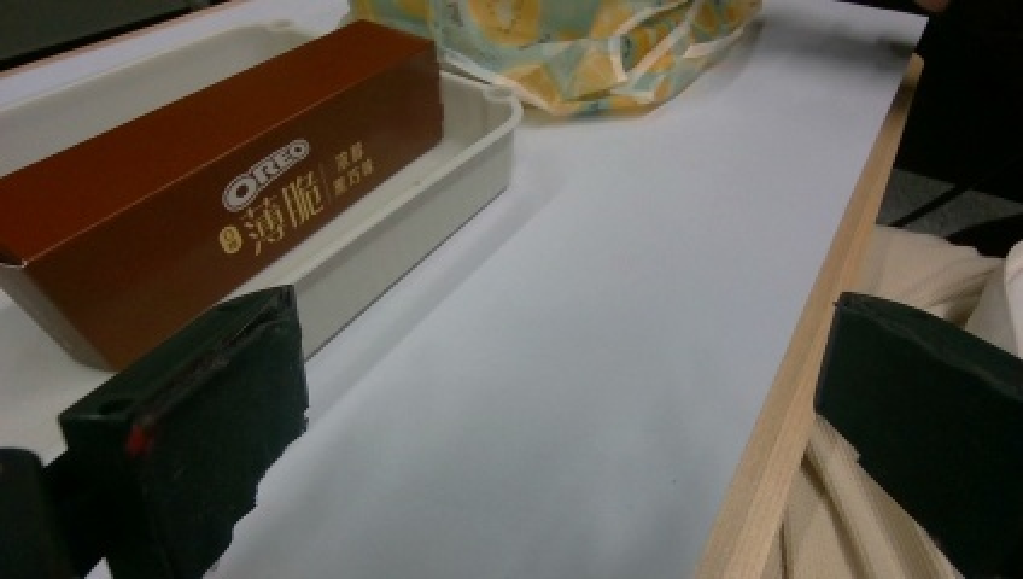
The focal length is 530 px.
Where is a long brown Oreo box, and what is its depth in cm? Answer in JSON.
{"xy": [148, 218], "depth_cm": 17.2}
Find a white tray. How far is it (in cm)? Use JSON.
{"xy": [343, 268], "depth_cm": 18.8}
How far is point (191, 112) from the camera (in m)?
0.202
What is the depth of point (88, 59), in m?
0.375
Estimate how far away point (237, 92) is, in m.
0.213
